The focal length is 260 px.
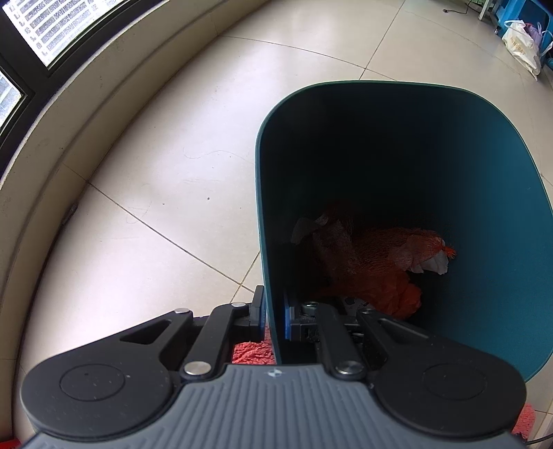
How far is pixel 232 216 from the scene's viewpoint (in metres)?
0.433

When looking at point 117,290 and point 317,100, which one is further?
point 117,290

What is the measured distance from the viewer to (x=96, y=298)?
0.408 metres

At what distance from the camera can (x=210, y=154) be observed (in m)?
0.478

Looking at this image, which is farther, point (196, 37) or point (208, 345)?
point (196, 37)

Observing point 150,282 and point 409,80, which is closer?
point 150,282

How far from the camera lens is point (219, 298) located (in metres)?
0.392

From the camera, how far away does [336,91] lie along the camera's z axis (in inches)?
6.24

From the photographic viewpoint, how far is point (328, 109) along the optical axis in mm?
174

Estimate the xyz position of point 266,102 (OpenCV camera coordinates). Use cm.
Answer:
(-1.2, -28.4, 51.2)

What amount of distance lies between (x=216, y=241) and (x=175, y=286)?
0.103m

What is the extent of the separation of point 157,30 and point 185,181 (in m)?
0.438

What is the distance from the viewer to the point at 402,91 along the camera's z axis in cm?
15.2

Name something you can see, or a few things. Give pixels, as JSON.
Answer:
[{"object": "teal bin", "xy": [498, 193]}]

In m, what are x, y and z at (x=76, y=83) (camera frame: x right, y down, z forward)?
(-0.414, -0.316, 0.357)

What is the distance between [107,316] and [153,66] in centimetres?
60.3

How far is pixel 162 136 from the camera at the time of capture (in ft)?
1.672

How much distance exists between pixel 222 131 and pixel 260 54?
0.296m
